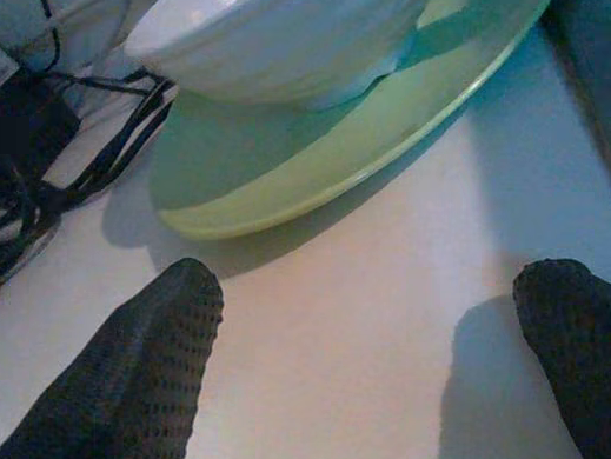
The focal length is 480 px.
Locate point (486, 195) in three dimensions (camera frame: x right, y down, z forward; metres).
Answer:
(0.051, -0.009, 0.131)

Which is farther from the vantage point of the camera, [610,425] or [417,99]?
[417,99]

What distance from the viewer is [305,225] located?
0.554 feet

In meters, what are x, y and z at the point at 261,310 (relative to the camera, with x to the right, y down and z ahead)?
(-0.014, 0.026, 0.153)

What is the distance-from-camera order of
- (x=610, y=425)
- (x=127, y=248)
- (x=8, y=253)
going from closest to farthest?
(x=610, y=425), (x=127, y=248), (x=8, y=253)

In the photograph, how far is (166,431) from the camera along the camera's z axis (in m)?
0.073

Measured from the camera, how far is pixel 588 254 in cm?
10.3

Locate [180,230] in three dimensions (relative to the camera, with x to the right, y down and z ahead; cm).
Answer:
(-4.7, 0.0, 18.6)

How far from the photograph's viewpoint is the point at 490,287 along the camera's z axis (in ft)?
0.364

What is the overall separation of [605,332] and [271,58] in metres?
0.127

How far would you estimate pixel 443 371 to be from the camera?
0.340ft

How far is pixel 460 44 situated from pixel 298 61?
0.210 ft

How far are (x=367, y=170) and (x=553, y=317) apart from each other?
73 mm

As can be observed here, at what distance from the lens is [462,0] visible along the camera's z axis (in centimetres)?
19.7

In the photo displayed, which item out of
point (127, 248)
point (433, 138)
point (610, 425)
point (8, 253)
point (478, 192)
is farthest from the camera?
point (8, 253)

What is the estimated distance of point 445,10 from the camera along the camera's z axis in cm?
20.0

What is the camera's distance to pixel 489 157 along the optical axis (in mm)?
140

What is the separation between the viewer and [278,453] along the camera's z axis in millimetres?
115

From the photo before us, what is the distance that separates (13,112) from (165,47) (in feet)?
1.141

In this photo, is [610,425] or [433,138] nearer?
[610,425]

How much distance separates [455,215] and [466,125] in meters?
0.039

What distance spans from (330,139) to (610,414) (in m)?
0.139
